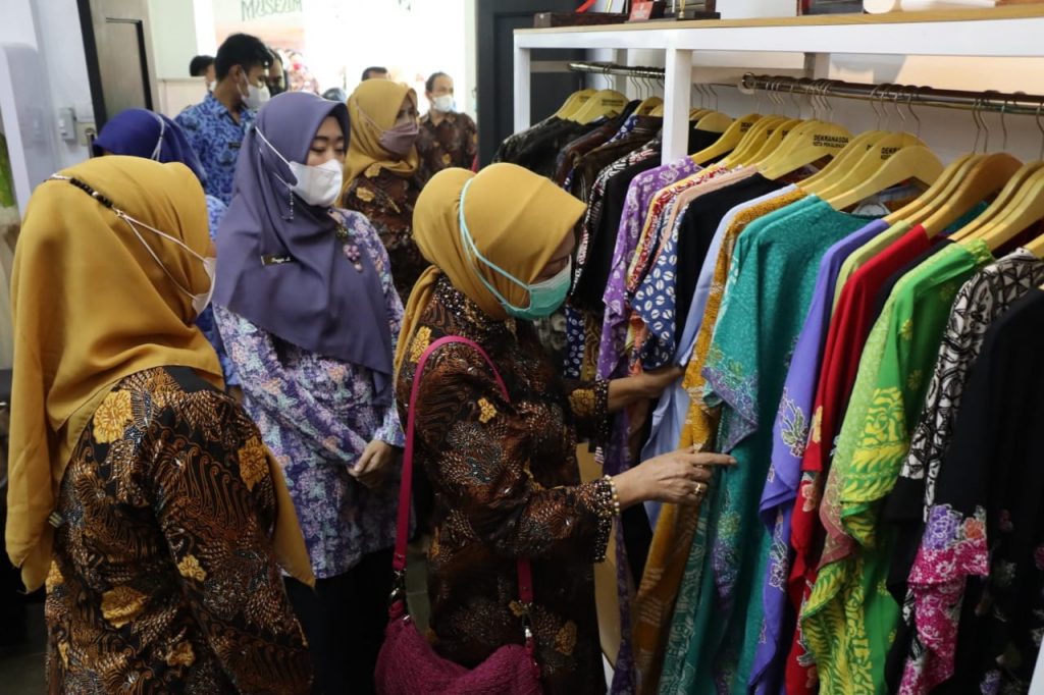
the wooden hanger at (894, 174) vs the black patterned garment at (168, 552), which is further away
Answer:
wooden hanger
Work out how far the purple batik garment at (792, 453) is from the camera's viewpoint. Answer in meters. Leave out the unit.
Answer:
1.94
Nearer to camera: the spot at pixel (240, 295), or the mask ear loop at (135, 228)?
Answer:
mask ear loop at (135, 228)
